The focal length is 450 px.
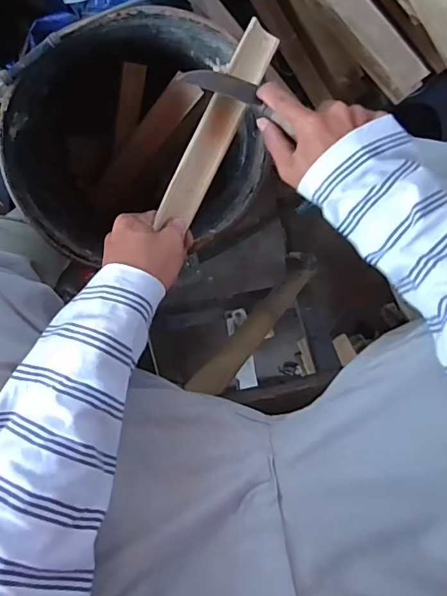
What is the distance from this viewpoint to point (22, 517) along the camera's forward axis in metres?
0.323

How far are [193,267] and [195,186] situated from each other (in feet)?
1.337

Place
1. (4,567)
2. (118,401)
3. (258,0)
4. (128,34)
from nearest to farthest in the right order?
1. (4,567)
2. (118,401)
3. (128,34)
4. (258,0)

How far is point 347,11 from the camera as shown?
551mm

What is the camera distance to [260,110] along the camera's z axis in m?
0.420

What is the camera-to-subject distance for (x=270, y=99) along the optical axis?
0.404 meters

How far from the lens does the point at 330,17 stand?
575 mm

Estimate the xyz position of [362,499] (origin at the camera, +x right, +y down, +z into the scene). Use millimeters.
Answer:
(99, 138, 390)

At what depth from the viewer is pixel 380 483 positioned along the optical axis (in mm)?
391

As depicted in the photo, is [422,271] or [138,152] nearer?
[422,271]

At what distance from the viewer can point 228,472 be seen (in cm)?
41.3

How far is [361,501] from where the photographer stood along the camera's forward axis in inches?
15.33

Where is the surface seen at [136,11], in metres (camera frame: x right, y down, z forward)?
(-0.092, -0.308, 0.420)

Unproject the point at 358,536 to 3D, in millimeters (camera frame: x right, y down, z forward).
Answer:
(94, 161, 386)

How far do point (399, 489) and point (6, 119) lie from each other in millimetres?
484

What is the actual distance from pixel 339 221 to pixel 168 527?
0.286 m

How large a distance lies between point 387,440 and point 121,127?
53.0 centimetres

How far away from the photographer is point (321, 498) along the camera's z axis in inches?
15.31

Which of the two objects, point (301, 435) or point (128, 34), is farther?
point (128, 34)

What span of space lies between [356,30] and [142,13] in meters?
0.307

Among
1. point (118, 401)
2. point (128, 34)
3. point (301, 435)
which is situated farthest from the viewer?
point (128, 34)

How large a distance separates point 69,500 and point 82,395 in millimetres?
67

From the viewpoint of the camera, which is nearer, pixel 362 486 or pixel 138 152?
pixel 362 486
